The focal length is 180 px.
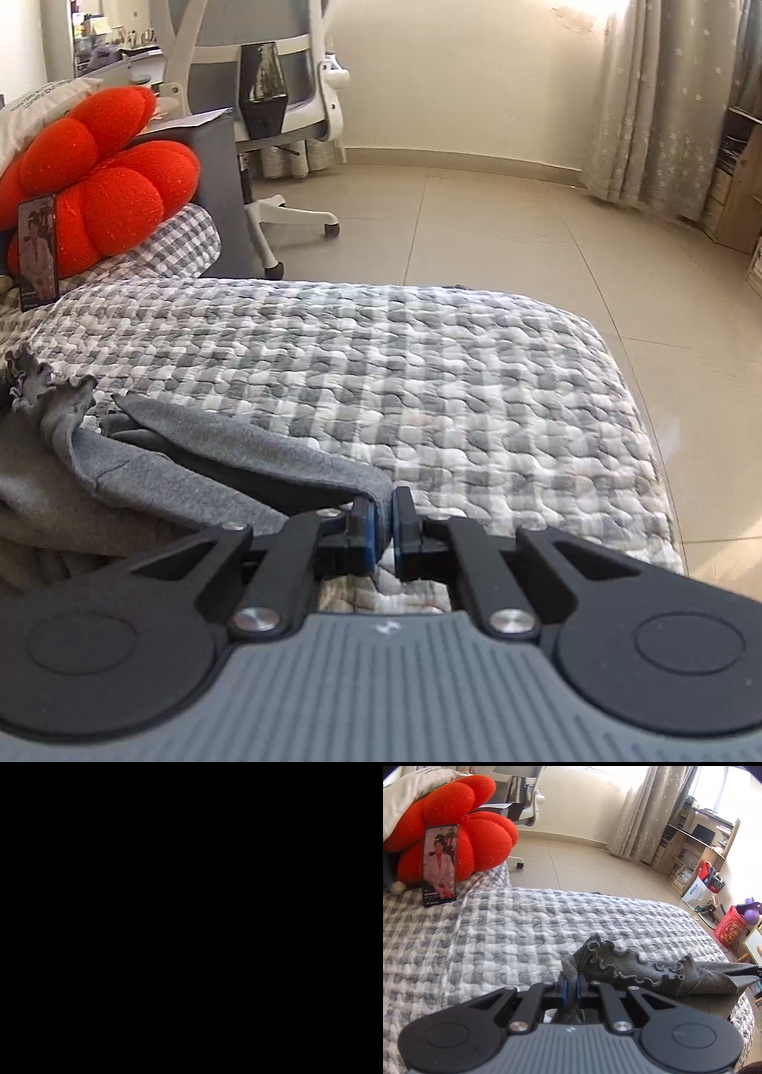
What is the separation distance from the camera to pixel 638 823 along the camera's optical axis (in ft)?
5.668

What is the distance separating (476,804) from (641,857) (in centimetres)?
227.2

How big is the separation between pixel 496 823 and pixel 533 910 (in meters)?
0.266

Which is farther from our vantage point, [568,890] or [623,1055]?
[568,890]

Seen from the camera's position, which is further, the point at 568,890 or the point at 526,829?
the point at 526,829

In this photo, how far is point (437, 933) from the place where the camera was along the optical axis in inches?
9.14

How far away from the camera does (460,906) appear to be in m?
0.276

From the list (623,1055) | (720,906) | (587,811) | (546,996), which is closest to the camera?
(623,1055)

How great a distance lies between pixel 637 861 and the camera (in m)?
2.117

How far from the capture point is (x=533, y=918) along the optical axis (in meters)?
0.300

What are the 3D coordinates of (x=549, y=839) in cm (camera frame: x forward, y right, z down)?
(193.5, -25.8, -114.0)

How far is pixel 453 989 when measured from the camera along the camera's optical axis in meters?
0.174

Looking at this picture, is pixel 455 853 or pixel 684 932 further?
pixel 684 932

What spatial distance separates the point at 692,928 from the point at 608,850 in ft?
6.722

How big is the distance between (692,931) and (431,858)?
643mm

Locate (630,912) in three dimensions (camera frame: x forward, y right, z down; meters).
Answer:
(0.379, 0.134, -0.045)

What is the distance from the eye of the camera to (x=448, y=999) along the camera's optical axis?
162mm

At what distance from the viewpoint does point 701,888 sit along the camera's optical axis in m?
1.420

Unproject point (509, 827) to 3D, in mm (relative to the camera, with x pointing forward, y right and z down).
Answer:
(399, -165, -286)

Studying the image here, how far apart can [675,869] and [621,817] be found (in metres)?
1.052

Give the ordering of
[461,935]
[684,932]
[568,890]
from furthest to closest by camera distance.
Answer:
[568,890], [684,932], [461,935]

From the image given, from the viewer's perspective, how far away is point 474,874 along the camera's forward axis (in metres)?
0.376

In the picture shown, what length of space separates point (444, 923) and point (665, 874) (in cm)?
262.3
